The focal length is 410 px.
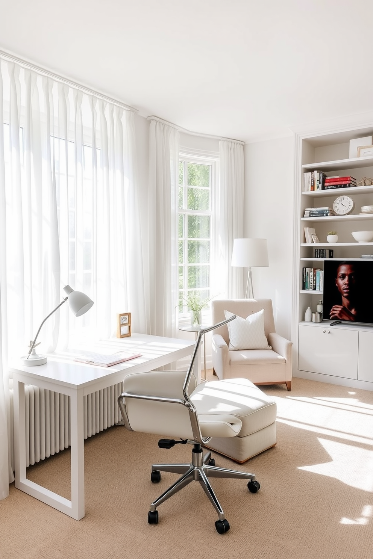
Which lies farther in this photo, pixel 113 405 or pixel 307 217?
pixel 307 217

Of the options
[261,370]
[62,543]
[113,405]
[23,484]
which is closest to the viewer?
[62,543]

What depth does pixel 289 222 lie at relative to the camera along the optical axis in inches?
183

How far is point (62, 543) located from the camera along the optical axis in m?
1.91

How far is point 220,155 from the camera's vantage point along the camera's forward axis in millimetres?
4727

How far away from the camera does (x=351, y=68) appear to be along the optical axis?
9.68 ft

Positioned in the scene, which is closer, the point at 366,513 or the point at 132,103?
the point at 366,513

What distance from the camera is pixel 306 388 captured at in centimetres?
409

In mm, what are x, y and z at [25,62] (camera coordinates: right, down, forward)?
(-1043, -1403, 2654)

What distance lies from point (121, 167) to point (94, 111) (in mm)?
479

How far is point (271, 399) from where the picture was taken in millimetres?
2754

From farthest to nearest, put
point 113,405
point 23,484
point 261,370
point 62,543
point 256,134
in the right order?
1. point 256,134
2. point 261,370
3. point 113,405
4. point 23,484
5. point 62,543

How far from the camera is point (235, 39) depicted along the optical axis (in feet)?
8.29

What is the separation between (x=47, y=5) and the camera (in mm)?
2152

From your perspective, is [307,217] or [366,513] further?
[307,217]

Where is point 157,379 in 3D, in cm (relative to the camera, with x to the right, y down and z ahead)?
(-14, 48, 197)

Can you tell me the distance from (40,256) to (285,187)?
118 inches

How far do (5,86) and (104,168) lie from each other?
92cm

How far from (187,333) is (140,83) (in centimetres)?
250

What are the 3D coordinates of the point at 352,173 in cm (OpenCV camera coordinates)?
(177, -113, 438)

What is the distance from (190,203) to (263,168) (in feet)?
3.20

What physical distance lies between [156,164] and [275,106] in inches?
47.4

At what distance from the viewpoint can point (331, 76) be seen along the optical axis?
10.1 feet
